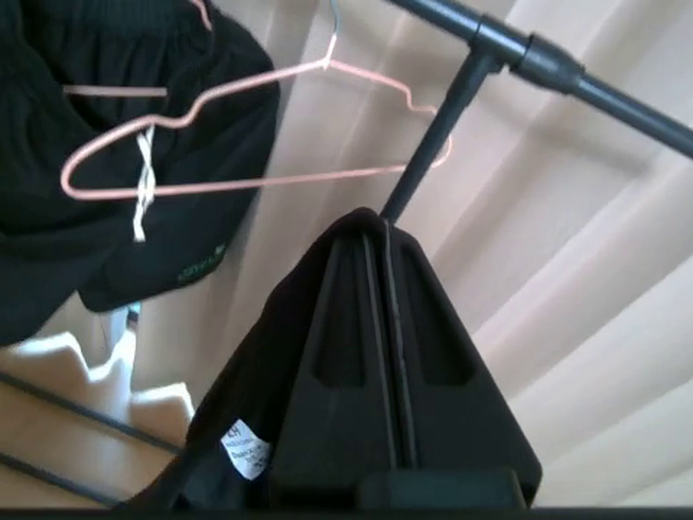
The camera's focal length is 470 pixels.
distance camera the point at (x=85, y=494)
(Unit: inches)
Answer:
Approx. 41.4 inches.
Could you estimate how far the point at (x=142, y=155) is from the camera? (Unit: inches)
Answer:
Approx. 20.9 inches.
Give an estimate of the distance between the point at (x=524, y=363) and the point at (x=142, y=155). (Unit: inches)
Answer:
Approx. 27.9 inches.
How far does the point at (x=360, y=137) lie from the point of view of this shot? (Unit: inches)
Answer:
Approx. 27.8 inches.
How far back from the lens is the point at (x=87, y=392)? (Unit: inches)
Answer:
Approx. 47.6 inches.
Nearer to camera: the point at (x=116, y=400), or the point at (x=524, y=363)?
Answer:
The point at (x=524, y=363).
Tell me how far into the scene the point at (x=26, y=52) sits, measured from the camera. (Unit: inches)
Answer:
Approx. 15.6 inches.
